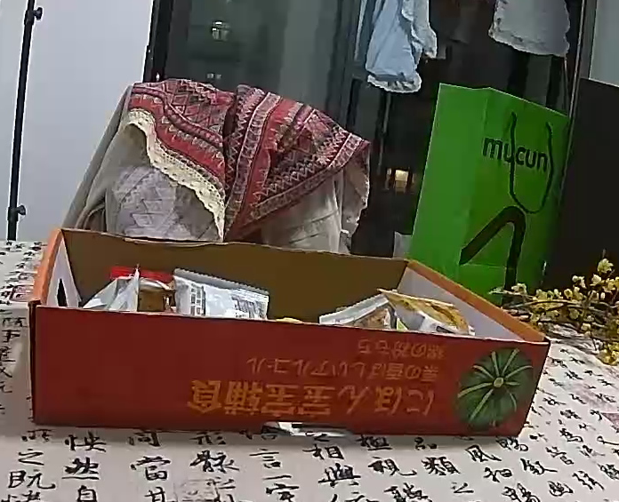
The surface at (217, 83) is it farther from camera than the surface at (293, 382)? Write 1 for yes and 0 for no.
1

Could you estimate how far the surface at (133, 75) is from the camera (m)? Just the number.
2.014

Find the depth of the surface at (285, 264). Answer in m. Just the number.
0.600

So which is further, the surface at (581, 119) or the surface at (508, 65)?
surface at (508, 65)

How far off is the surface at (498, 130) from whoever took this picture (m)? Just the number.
0.790

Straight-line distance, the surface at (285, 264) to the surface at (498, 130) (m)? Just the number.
0.358

